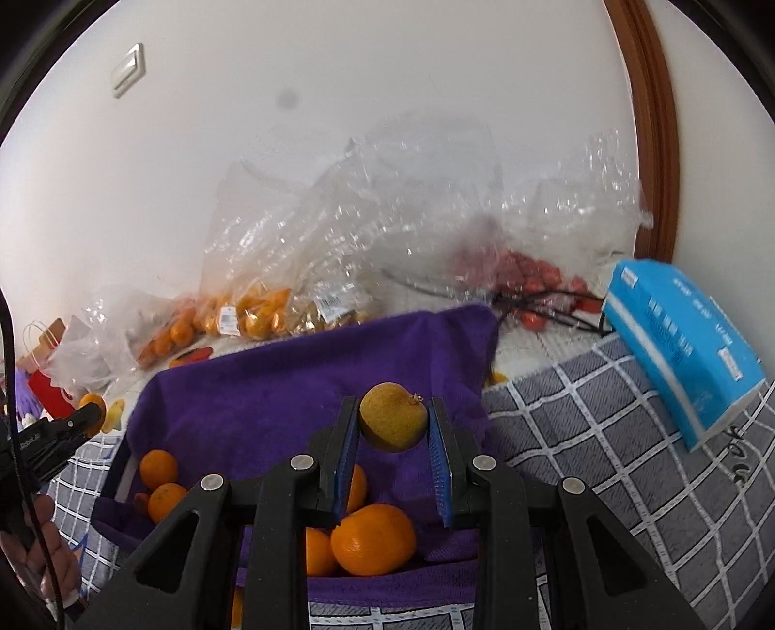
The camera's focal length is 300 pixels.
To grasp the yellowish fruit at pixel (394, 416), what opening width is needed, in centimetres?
2.7 centimeters
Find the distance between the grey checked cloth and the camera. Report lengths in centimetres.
16.7 centimeters
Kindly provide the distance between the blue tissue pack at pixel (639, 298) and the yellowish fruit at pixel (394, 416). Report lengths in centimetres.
20.7 centimeters
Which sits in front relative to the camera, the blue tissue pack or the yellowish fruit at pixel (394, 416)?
the yellowish fruit
